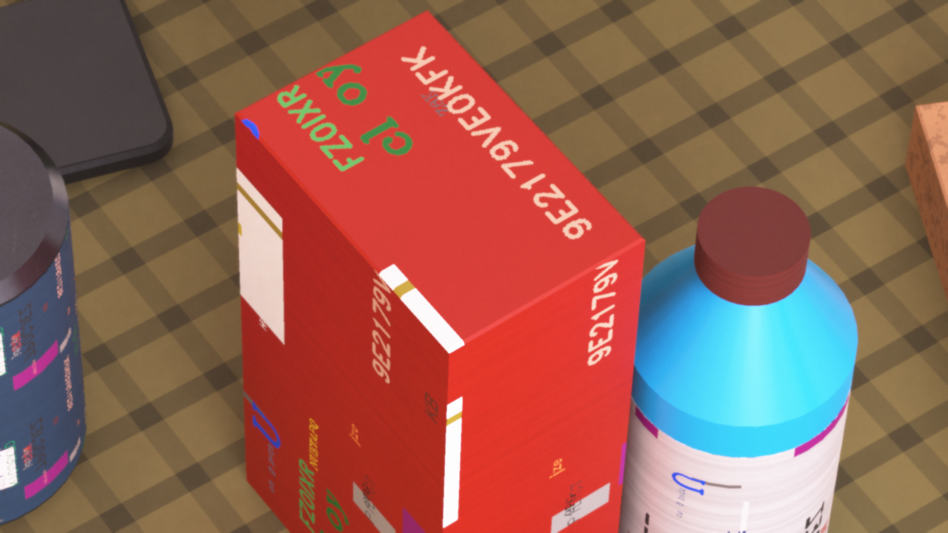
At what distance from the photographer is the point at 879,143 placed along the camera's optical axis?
1.320m

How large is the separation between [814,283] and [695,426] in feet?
0.162

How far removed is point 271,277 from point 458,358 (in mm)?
94

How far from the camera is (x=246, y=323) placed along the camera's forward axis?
117.0 centimetres

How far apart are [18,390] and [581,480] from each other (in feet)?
0.524

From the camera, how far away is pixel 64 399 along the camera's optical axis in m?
1.201

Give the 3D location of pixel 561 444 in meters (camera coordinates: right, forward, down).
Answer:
(0.023, 1.128, 0.047)

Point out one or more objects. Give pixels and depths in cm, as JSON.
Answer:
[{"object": "box", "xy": [428, 303], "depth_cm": 106.4}]

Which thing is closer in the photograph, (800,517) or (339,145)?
(339,145)

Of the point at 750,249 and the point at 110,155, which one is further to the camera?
the point at 110,155

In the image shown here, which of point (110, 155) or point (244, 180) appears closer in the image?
point (244, 180)

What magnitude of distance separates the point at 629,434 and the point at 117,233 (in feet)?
0.674

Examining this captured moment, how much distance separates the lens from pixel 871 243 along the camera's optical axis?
1295 mm

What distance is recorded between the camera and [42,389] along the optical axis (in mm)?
1184

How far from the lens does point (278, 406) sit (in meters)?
1.182

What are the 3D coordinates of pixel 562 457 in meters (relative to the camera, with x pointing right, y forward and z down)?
(0.024, 1.133, 0.051)

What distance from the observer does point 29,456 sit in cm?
120.2

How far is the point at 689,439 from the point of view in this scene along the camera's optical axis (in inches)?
44.83
